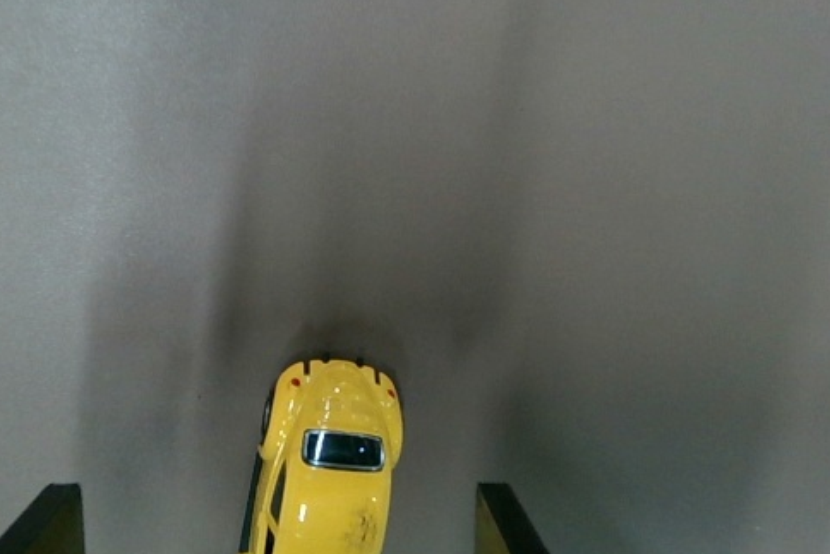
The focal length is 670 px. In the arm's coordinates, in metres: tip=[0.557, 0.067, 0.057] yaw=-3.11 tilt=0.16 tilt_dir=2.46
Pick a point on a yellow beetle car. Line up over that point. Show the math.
Yellow beetle car: at (318, 529)
Going straight down, the gripper lands at: (271, 411)
Error right in the image ≈ 0.012 m
Error up in the image ≈ -0.028 m
Image right, in the arm's axes = (cos(yaw), sin(yaw)) = (cos(-3.11), sin(-3.11)) = (-1.000, -0.032)
Image up, in the arm's axes = (-sin(yaw), cos(yaw)) = (0.032, -1.000)
Move = error right × image right + error up × image up = 0.012 × (-1.000, -0.032) + (-0.028) × (0.032, -1.000) = (-0.013, 0.028) m
Target = tip + move = (0.557, 0.067) + (-0.013, 0.028) = (0.544, 0.095) m
Distance to move = √((-0.013)² + 0.028²) = 0.031 m
Already lined up (within 0.02 m)? 0.031 ≥ 0.02, so no
